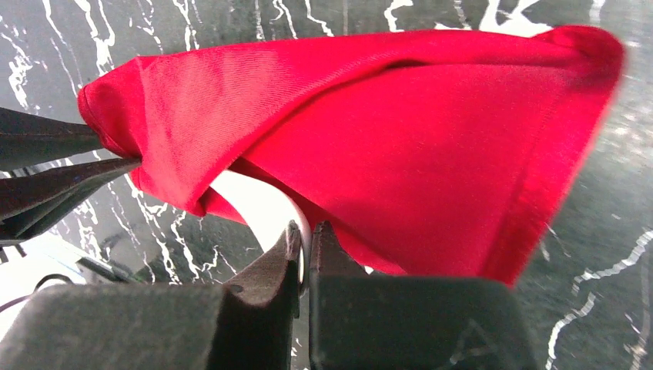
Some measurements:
Q1. What's the distance to the spot at pixel [249, 110] from the camera position in mm?
A1. 139

Q2. Camera-to-spot at pixel [594, 216] range in mm?
A2. 118

Q3. Need depth of the spot at pixel [581, 240] from the camera. (in mm)
A3. 125

Q4. The spot at pixel [554, 206] to the spot at pixel [627, 120], how far in mm?
A4. 34

Q5. what is distance of the spot at pixel [321, 45] to the camera
(in mm)
A5. 122

Q6. If I'm looking through this camera, how far away is the spot at pixel [554, 206] in mm?
A6. 117

